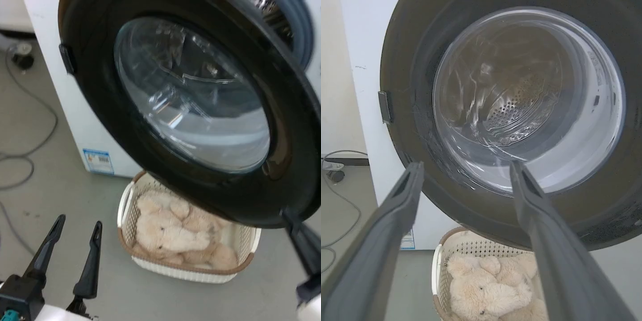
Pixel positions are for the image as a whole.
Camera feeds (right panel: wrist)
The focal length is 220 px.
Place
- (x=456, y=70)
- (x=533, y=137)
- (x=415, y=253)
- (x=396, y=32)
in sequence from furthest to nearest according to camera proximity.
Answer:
1. (x=415, y=253)
2. (x=533, y=137)
3. (x=456, y=70)
4. (x=396, y=32)

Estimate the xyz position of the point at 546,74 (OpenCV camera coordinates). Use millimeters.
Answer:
(137, -181, 460)

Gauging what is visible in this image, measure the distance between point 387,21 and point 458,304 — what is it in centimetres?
55.5

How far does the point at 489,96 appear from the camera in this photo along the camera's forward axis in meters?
0.483

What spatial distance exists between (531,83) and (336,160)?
3.458 ft

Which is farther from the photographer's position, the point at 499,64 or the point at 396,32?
the point at 499,64

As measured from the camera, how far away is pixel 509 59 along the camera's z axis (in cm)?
43.9

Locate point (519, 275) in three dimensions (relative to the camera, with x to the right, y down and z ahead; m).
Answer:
(0.088, 0.267, 0.516)

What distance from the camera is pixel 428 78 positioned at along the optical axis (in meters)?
0.408

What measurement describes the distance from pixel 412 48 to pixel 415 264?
589 millimetres

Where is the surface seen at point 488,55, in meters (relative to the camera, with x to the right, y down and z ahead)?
(0.013, -0.208, 0.432)

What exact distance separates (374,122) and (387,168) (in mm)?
115

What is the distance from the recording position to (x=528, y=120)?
515 millimetres

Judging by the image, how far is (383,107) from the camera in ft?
1.314

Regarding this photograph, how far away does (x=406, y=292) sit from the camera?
1.903 feet

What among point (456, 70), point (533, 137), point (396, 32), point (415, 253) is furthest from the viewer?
point (415, 253)

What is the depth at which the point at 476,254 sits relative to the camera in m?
0.602

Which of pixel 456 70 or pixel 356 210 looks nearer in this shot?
pixel 456 70

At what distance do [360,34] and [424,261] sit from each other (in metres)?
0.611

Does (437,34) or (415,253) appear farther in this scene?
(415,253)

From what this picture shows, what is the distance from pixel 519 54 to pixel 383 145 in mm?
346

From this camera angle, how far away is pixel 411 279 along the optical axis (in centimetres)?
61.3

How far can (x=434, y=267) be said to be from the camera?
45.3 cm
